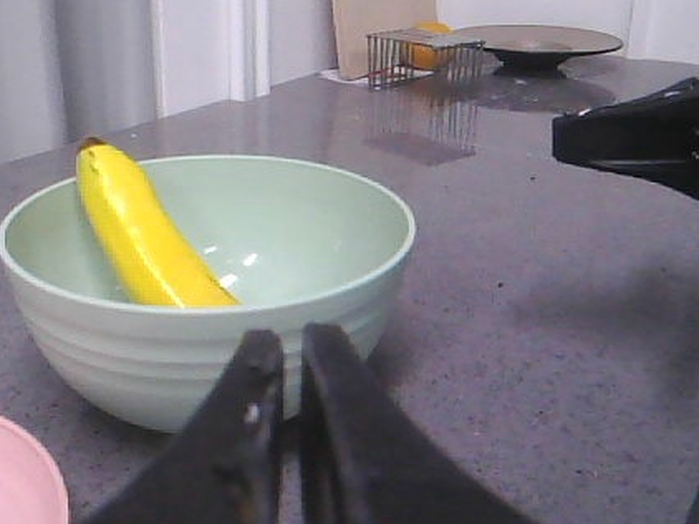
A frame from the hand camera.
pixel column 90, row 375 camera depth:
329 millimeters
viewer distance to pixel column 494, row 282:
580 millimeters
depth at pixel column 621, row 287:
584 millimeters
